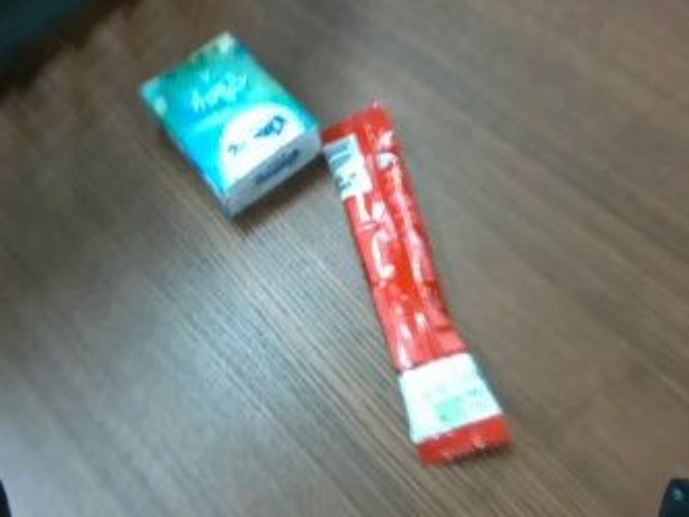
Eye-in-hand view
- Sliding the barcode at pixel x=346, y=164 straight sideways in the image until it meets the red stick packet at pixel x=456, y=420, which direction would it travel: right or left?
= right
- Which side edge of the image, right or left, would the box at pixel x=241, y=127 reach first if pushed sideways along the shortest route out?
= left
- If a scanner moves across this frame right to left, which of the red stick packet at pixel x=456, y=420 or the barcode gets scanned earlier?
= the red stick packet
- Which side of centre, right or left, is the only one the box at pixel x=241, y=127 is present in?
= left
